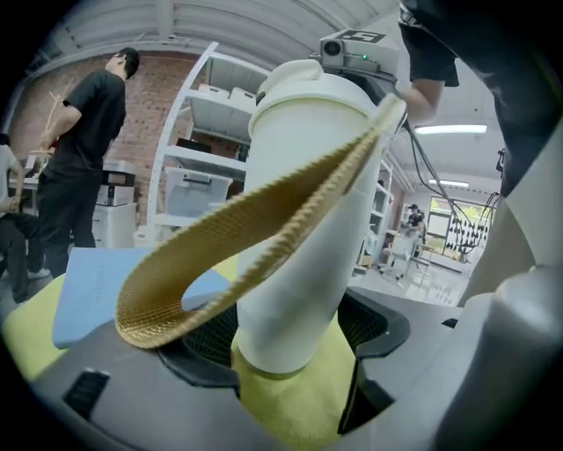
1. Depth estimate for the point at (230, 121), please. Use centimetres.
92.8
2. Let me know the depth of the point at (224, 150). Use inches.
50.7
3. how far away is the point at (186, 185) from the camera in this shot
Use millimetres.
688
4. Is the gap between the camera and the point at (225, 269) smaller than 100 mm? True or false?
False
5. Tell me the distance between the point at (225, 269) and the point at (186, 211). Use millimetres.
749
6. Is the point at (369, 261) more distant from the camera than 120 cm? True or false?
True
